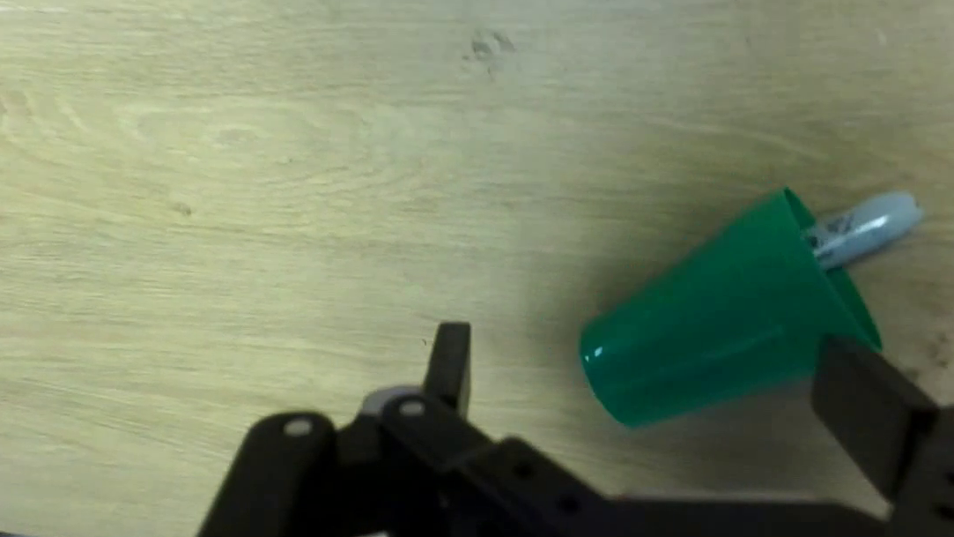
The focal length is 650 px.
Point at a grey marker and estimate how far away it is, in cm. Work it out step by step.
Position in the image: (870, 227)
Edges: (856, 206), (876, 252)
Size in the image = √((876 − 856)² + (252 − 206)²) = 50 px
Physical size ≈ 2.1 cm
Distance = focal length × physical size / size in the image = 650 × 2.1 / 50 = 27.3 cm
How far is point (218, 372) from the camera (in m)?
0.383
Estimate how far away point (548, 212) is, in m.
0.306
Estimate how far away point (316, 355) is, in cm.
36.6
